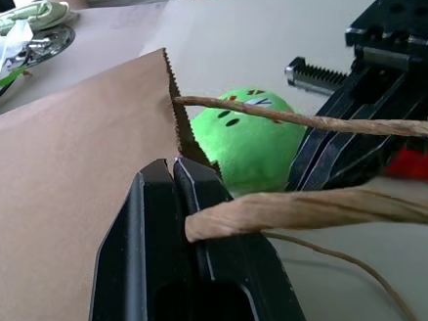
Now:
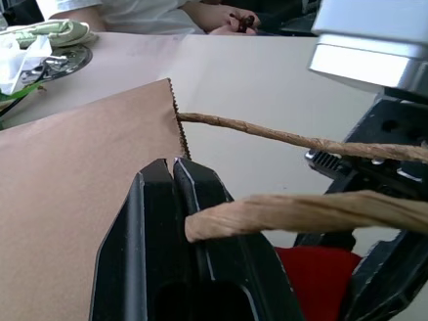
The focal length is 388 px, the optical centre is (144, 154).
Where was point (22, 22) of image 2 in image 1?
[1, 10]
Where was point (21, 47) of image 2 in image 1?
[2, 34]
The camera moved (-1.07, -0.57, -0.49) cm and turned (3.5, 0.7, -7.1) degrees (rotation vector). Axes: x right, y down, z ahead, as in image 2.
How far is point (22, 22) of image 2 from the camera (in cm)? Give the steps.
In image 1: (1, 10)
Lens distortion: small
Without the rotation = (1, 10) rotated by (-3.5, -0.7, 7.1) degrees = (16, 19)
Shift in x = 16 − 22 = -6 px, too small to triangulate
Estimated depth ≈ 93.9 cm
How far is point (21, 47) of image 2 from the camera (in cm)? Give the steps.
In image 1: (2, 34)
Lens distortion: small
Without the rotation = (2, 34) rotated by (-3.5, -0.7, 7.1) degrees = (14, 42)
Shift in x = 14 − 21 = -7 px, too small to triangulate
Estimated depth ≈ 65.8 cm
